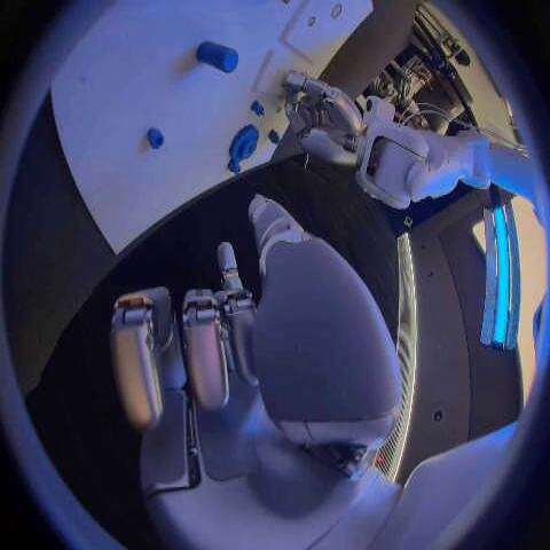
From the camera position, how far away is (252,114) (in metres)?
0.192

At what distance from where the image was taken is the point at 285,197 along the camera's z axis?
2.953ft

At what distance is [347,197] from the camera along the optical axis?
4.526ft

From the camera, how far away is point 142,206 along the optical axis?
154 mm

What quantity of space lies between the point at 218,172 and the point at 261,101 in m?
0.127

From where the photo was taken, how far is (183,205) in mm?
241

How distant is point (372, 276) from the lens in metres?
1.251

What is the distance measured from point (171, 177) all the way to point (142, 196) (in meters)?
0.043

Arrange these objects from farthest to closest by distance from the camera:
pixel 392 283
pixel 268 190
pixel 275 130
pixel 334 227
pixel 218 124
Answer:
pixel 392 283 > pixel 334 227 > pixel 268 190 > pixel 275 130 > pixel 218 124

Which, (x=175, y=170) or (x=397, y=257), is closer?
(x=175, y=170)

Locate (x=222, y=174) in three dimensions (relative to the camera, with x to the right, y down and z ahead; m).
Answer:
(-0.093, -0.156, 0.270)

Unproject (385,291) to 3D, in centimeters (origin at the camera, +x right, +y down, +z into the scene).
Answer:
(119.2, 14.0, 134.4)

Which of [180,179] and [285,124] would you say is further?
[285,124]

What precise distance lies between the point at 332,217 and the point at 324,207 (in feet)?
0.295

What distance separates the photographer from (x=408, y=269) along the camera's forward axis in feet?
5.552

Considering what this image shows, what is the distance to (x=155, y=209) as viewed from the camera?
0.593 feet

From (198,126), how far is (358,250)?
135.5 cm

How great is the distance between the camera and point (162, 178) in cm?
15.1

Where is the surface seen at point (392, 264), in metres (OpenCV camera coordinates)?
(1.603, -0.112, 1.666)

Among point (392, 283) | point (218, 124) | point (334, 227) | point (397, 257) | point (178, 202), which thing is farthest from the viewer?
point (397, 257)

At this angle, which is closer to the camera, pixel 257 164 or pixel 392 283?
pixel 257 164

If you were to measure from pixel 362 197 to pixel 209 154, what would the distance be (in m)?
2.001

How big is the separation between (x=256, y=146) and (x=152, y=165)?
180mm
